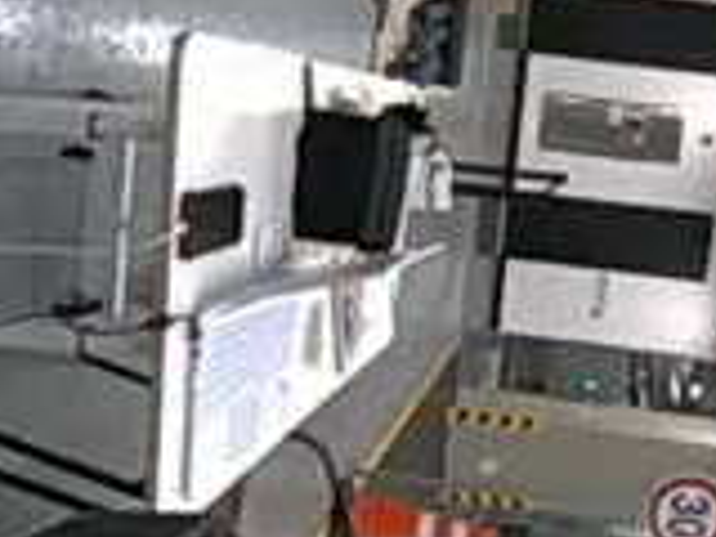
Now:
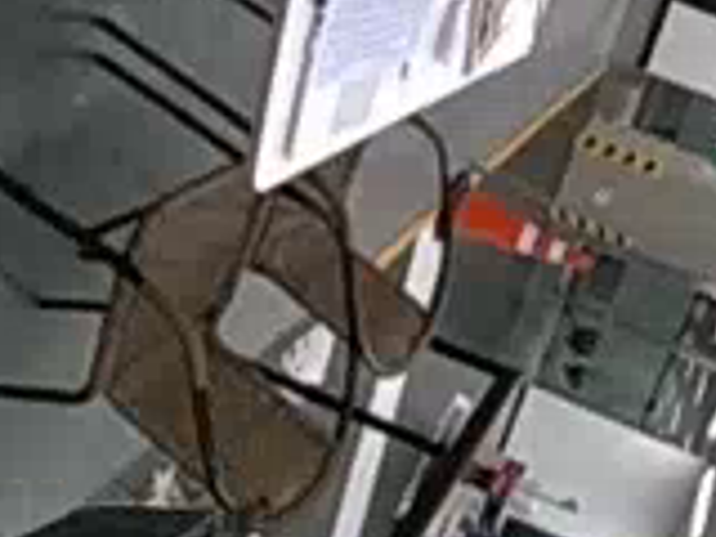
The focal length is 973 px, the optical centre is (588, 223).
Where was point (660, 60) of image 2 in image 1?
[510, 318]
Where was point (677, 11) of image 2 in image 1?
[514, 268]
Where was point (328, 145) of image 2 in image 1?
[225, 474]
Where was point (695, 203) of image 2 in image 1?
[582, 446]
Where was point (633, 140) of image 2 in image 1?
[504, 401]
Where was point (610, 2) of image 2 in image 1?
[450, 275]
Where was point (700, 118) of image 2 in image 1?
[564, 363]
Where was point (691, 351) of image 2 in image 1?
out of view
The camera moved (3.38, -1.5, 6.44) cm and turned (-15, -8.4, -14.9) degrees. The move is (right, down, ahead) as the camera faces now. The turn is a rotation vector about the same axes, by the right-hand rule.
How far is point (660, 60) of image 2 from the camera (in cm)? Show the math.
In image 1: (510, 318)
Lens distortion: small
Without the rotation = (510, 318) rotated by (15, 8.4, 14.9) degrees = (663, 59)
Shift in x = 663 - 660 = 3 px, too small to triangulate
Depth ≈ 936.3 cm
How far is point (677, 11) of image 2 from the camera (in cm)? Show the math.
In image 1: (514, 268)
Lens distortion: small
Without the rotation = (514, 268) rotated by (15, 8.4, 14.9) degrees = (680, 10)
Shift in x = 680 - 677 = 3 px, too small to triangulate
Depth ≈ 916.6 cm
